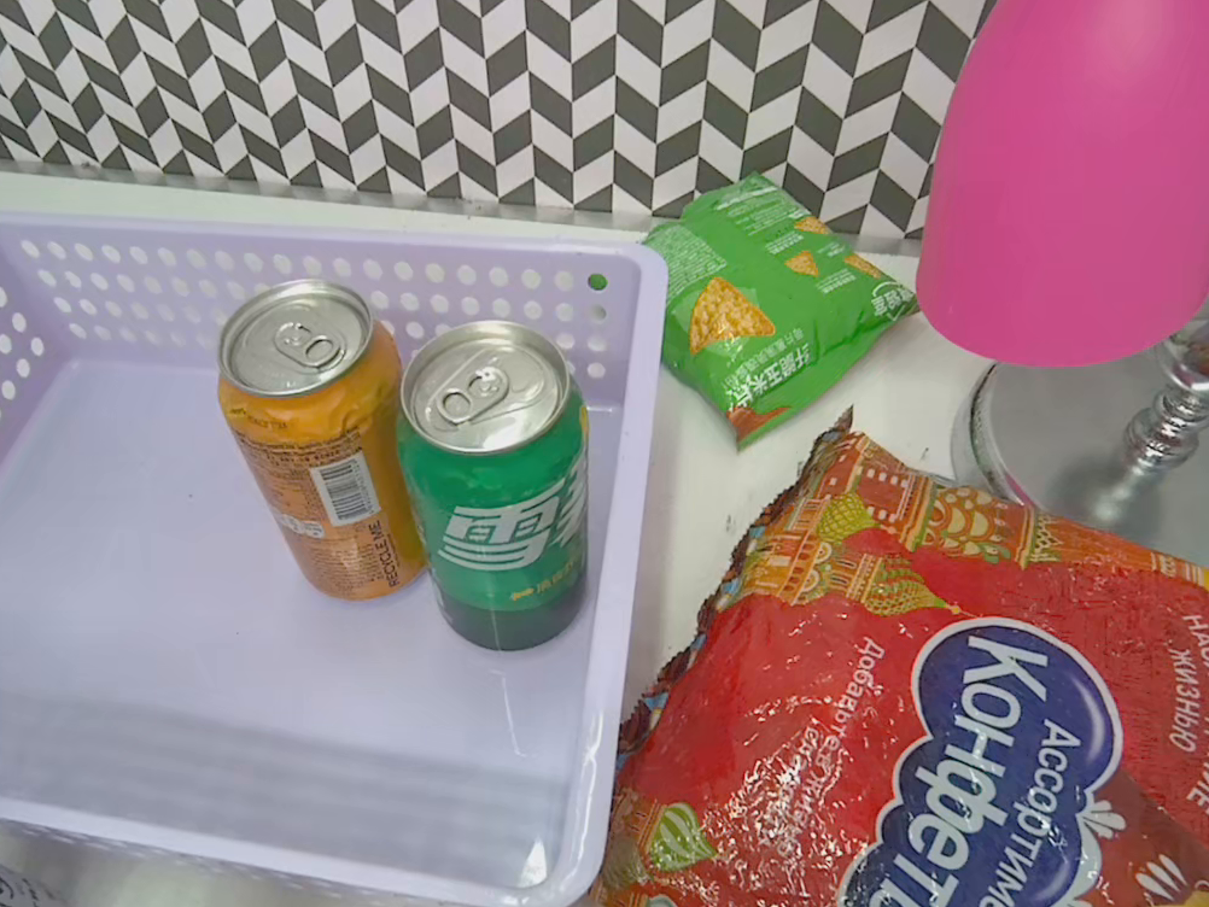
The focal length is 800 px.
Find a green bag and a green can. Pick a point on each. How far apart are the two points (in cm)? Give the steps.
Green bag: at (777, 304), depth ≈ 39.7 cm
Green can: at (495, 415), depth ≈ 25.5 cm
Offset in the image plane ≈ 15.7 cm
Depth offset = 39.7 - 25.5 = 14.2 cm
Total distance = sqrt(offset in the image plane^2 + depth offset^2) = sqrt(15.7^2 + 14.2^2) = 21.2 cm
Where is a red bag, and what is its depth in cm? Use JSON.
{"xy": [1010, 756], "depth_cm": 25.5}
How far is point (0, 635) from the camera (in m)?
0.358
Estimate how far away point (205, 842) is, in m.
0.221
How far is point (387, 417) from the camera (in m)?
0.288
